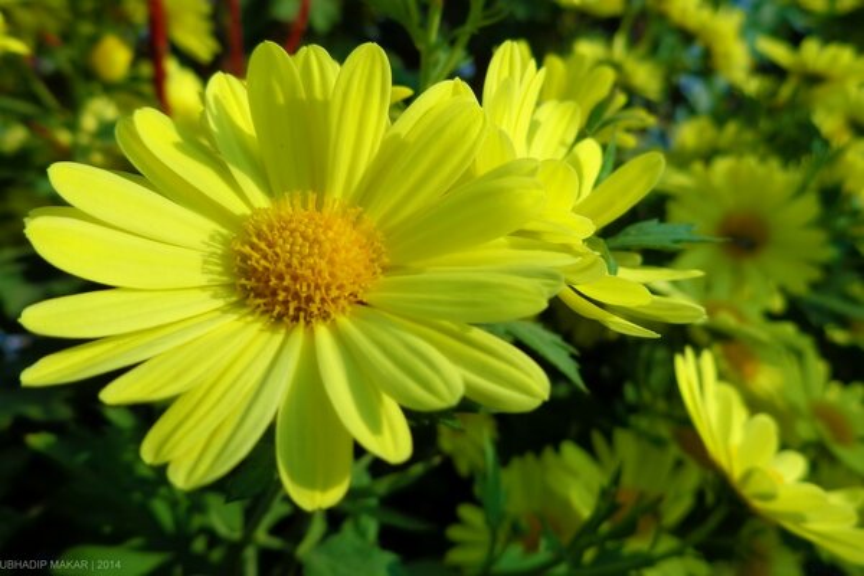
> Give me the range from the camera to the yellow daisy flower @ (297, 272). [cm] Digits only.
15.2
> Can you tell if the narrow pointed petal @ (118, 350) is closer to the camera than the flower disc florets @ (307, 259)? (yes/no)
yes
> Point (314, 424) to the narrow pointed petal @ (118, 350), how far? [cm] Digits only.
2.2
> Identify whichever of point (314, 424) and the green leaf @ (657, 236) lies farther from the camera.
green leaf @ (657, 236)
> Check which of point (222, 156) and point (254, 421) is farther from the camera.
point (222, 156)
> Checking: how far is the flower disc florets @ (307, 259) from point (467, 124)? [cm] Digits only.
2.9
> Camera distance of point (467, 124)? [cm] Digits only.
13.6
